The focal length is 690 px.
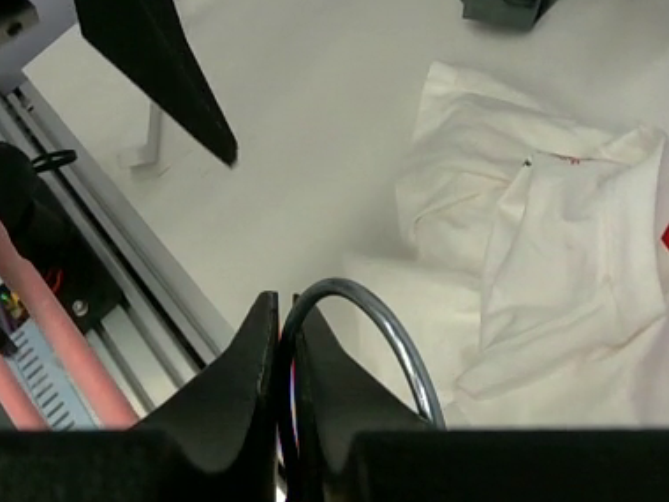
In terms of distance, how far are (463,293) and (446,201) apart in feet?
0.283

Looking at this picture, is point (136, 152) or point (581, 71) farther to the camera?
point (136, 152)

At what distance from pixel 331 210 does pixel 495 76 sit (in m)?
0.181

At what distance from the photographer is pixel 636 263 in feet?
1.145

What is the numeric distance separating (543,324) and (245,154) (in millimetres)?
350

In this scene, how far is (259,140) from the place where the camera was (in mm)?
632

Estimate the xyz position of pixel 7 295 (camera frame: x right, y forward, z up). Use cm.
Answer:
(-31.0, 63.8, -4.2)

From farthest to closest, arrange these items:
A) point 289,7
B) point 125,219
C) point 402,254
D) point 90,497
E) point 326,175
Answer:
point 289,7
point 125,219
point 326,175
point 402,254
point 90,497

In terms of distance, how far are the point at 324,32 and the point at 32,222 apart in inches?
12.92

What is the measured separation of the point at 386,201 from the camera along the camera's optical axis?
1.854ft

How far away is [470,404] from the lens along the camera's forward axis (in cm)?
37.9

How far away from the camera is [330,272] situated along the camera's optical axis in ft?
1.807

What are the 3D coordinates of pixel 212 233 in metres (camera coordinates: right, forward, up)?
(-0.108, 0.601, 0.016)

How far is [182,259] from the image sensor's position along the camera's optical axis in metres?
0.598

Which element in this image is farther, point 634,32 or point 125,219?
point 125,219

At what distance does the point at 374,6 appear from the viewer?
66.7 cm

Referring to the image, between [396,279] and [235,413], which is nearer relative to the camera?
[235,413]

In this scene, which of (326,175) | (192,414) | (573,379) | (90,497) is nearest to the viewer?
(90,497)

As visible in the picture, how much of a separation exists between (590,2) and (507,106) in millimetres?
144

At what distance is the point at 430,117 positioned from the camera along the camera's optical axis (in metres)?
0.571

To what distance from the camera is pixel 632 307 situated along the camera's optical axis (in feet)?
1.134

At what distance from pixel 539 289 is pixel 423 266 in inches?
4.74

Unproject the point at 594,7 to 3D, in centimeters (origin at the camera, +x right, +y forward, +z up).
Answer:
(22.3, 59.3, 20.9)
